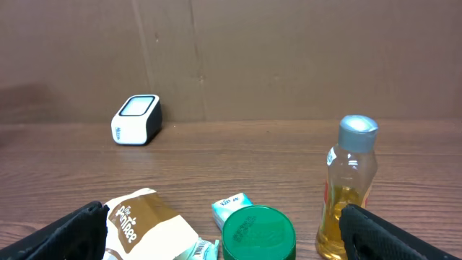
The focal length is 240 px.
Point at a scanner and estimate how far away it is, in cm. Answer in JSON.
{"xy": [136, 119], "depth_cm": 53.6}
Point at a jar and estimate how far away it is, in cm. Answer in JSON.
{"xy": [258, 232], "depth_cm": 20.8}
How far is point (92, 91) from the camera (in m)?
0.678
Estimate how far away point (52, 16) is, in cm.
60.4
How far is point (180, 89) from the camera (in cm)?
63.2
